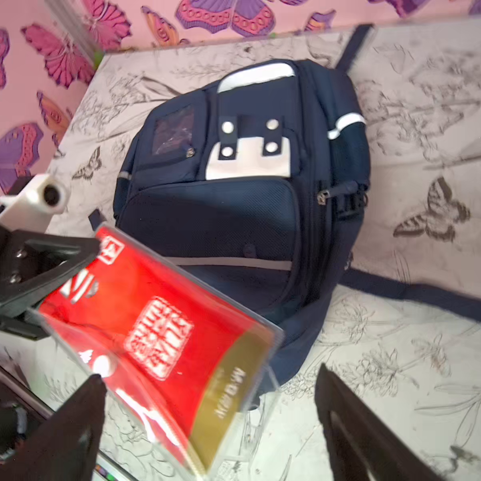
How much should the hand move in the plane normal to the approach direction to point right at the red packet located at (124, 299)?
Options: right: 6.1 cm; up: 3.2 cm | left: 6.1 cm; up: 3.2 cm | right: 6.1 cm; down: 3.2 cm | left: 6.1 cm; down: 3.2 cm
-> left: 6.1 cm; down: 3.2 cm
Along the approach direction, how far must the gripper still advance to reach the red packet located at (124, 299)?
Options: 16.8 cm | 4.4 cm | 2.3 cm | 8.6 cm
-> 8.6 cm
